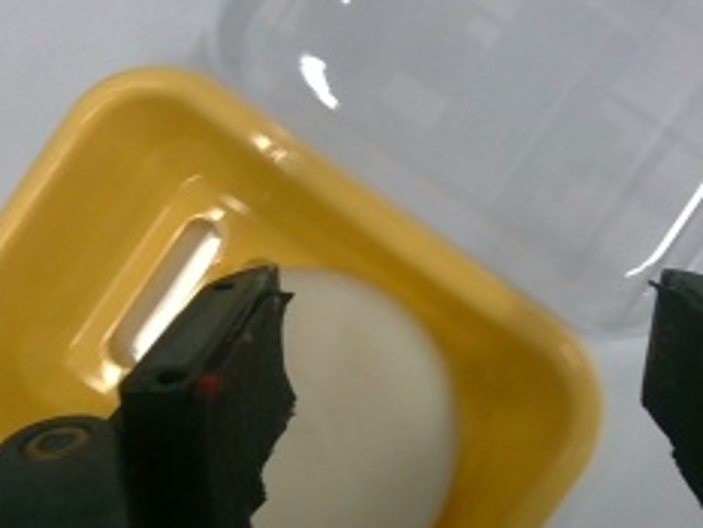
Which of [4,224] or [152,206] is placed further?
[152,206]

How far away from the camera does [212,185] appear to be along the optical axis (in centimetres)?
16.4

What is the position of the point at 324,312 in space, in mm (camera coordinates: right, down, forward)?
(-5, 9, 127)

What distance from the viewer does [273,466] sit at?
122mm

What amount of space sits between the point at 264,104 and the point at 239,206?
0.101 ft

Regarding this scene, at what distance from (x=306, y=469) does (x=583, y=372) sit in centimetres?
5.7

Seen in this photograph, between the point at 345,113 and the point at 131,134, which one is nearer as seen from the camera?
the point at 131,134

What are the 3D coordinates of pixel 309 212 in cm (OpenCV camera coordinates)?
(-0.9, -1.1, 14.8)

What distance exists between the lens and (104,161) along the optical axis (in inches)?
5.89

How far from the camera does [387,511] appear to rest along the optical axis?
0.119 metres

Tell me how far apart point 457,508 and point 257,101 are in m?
0.113

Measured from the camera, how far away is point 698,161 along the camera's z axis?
0.516 feet

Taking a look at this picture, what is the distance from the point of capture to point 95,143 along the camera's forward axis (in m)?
0.145

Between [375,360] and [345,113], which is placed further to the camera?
[345,113]

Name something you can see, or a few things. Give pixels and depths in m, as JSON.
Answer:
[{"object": "tray", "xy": [40, 264], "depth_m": 0.152}]

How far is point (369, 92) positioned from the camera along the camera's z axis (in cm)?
17.2

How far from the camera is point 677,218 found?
15.7cm

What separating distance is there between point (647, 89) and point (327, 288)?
0.098 metres
